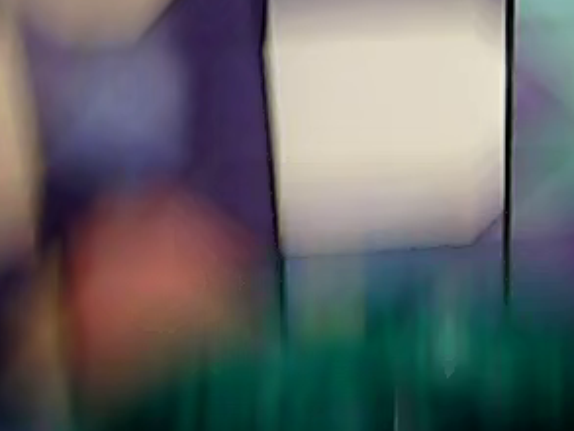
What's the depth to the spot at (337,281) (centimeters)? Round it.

roughly 35 cm

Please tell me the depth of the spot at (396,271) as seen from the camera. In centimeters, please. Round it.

roughly 35 cm

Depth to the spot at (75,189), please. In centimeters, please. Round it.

roughly 34 cm

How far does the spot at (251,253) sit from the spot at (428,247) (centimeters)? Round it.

roughly 5 cm

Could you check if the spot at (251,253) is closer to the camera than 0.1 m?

no

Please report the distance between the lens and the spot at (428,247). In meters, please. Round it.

roughly 0.35 m

